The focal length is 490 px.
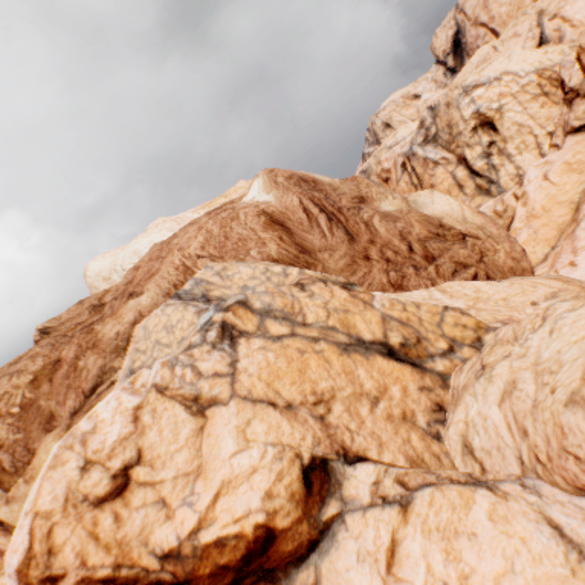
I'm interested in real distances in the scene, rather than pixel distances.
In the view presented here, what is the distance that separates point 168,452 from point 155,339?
336 cm

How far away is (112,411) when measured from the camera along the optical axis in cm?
940

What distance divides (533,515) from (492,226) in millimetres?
19316

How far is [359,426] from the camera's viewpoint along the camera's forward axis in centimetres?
914

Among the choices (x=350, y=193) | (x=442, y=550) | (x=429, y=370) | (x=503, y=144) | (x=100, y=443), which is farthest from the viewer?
(x=503, y=144)

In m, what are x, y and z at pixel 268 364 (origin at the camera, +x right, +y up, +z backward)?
(-0.42, -1.34, -9.77)

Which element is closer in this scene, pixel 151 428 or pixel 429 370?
pixel 151 428

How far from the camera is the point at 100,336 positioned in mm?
15767

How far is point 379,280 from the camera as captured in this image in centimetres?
1705

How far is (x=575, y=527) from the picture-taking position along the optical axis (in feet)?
20.7

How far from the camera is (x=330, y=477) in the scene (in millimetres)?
8199

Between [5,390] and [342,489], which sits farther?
[5,390]

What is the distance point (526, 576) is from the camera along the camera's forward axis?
247 inches

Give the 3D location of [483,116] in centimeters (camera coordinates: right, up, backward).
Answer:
(1614, 1484, -3850)

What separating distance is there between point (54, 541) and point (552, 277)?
1876 centimetres

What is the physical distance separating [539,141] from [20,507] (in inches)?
1530

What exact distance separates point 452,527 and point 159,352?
22.3 feet

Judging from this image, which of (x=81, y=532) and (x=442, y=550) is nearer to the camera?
(x=442, y=550)

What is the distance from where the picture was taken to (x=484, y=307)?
16.3 metres

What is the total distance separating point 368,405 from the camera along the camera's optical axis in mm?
9676

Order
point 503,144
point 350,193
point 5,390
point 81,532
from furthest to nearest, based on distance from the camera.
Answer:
point 503,144 → point 350,193 → point 5,390 → point 81,532

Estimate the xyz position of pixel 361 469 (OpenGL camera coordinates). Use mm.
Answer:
(1167, -2842, -8228)

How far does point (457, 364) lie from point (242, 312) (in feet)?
16.7
